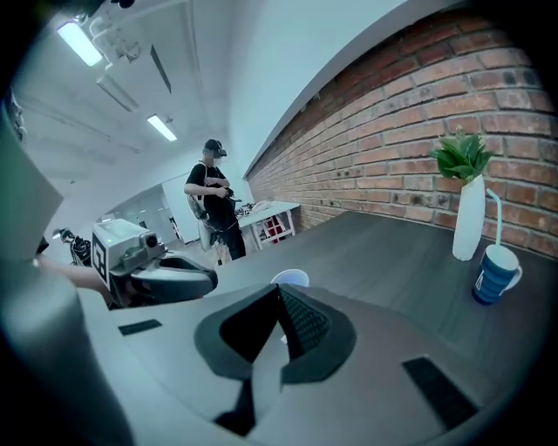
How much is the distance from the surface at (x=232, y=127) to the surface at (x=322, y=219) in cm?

291.3 cm

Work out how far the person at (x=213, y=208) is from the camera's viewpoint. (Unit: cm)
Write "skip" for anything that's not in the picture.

125.5 cm

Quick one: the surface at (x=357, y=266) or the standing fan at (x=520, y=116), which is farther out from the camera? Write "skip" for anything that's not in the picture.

skip

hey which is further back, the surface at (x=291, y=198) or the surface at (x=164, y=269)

The surface at (x=291, y=198)

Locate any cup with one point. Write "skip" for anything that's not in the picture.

(x=289, y=277)

